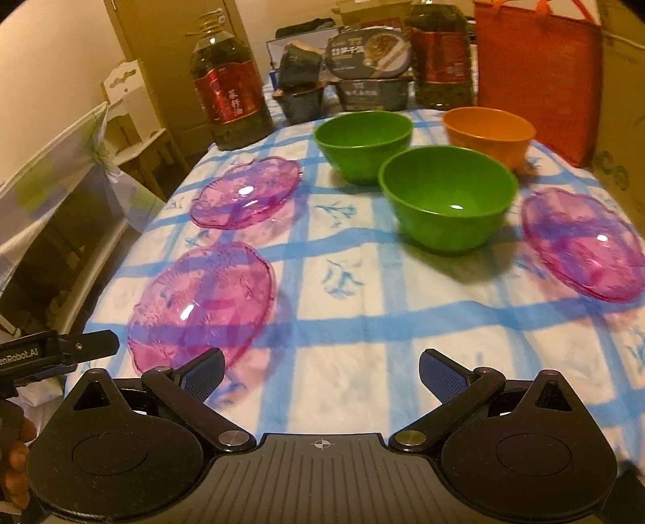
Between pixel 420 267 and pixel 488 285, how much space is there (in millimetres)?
74

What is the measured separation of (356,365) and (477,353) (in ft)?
0.35

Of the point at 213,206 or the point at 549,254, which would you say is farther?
the point at 213,206

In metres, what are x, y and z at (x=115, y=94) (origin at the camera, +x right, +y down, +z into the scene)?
(-1.300, -1.162, 1.305)

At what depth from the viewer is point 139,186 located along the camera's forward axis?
86.2cm

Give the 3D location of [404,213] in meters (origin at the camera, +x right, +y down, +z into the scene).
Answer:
(0.079, -0.062, 0.274)

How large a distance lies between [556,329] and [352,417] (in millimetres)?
207

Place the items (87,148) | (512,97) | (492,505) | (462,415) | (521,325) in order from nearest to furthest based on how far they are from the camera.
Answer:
(492,505)
(462,415)
(521,325)
(512,97)
(87,148)

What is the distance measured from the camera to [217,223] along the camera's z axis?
0.43m

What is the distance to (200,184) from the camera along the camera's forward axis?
571 mm

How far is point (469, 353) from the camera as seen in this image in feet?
0.75

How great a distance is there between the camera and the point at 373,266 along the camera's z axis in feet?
1.04

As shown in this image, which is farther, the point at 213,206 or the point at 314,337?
the point at 213,206

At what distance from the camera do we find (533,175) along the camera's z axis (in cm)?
37.3

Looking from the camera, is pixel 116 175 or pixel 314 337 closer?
pixel 314 337

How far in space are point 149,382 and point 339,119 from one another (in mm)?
482

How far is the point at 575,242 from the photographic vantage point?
269 millimetres

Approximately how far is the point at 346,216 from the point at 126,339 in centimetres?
33.2

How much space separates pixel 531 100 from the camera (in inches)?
15.94

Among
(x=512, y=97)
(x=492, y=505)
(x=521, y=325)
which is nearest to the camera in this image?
(x=492, y=505)

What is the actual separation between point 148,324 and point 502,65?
77.5 cm

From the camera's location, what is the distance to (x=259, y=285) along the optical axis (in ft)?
1.10

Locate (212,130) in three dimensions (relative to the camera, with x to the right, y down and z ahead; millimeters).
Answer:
(-270, -368, 652)
